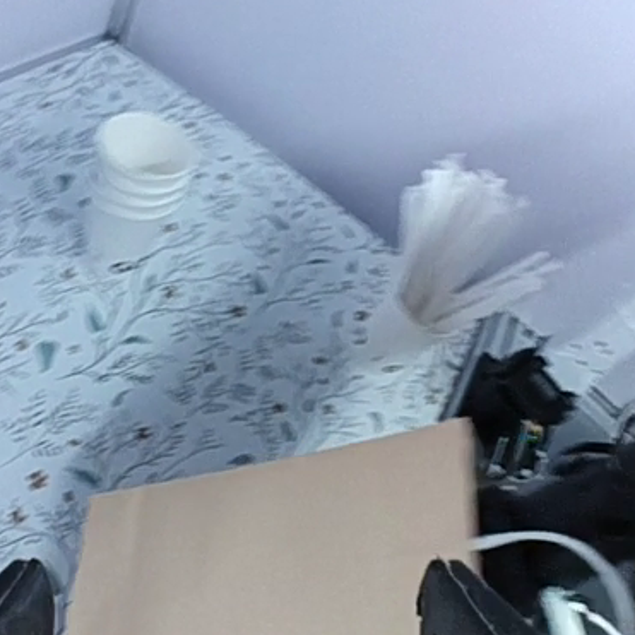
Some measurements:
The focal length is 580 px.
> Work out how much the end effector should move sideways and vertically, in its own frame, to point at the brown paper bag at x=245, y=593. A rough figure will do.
Right by 5 mm; down by 168 mm
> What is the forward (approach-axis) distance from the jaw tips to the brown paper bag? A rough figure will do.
120 mm
